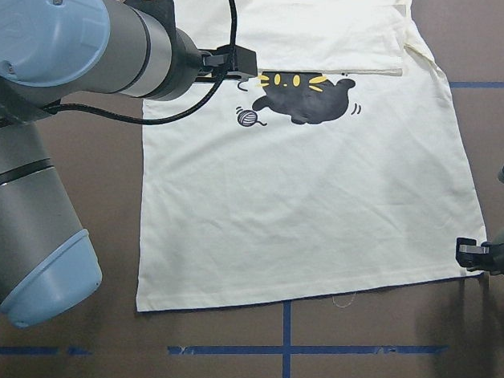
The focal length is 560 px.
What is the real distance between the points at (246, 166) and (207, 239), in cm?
12.4
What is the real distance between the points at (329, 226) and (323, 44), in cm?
30.2
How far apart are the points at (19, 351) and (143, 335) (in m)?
0.165
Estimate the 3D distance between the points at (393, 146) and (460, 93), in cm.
14.5
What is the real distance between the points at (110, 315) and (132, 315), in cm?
3.0
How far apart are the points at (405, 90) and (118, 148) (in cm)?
45.7
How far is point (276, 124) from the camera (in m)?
0.870
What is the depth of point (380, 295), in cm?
78.6
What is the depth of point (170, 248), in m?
0.804
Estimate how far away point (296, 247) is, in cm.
80.2
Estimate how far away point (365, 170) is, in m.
0.848
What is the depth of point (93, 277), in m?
0.433
